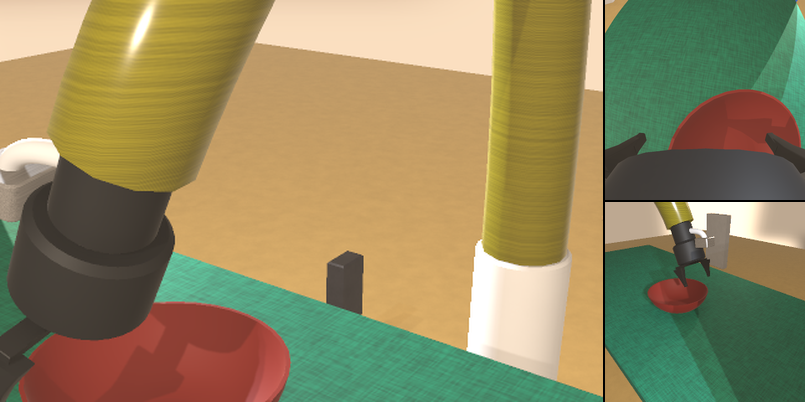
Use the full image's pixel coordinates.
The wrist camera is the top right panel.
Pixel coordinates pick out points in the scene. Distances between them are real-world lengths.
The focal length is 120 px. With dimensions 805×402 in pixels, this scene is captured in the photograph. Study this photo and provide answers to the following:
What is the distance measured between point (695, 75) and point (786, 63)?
0.598ft

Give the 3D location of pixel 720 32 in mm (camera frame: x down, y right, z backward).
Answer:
(-126, 30, -198)

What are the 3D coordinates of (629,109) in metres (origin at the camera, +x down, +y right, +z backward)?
(0.016, -0.121, -0.166)

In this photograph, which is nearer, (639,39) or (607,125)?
(607,125)

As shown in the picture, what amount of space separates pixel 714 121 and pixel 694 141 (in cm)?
3.7

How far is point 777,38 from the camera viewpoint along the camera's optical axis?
0.208 meters

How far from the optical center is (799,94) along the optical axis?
0.627 ft

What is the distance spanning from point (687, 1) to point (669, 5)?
0.135 ft

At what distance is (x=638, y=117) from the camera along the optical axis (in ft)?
0.544

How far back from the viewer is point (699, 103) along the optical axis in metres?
0.175

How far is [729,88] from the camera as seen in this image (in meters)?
0.182

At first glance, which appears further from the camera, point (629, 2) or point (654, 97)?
point (629, 2)

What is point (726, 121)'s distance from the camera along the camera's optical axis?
164 mm

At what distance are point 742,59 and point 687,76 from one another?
3.83 inches

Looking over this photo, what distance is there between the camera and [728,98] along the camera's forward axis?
0.443 ft

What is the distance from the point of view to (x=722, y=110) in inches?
5.99
